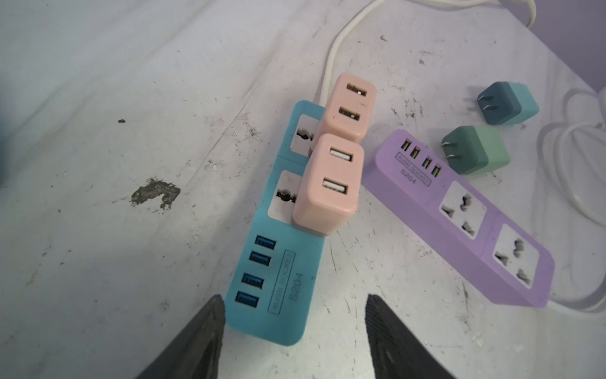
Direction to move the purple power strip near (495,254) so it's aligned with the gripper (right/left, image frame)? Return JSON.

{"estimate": "left"}

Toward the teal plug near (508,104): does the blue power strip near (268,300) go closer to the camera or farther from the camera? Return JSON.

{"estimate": "farther"}

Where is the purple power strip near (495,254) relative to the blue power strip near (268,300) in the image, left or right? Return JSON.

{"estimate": "right"}

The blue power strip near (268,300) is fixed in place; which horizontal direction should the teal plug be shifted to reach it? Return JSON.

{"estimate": "left"}

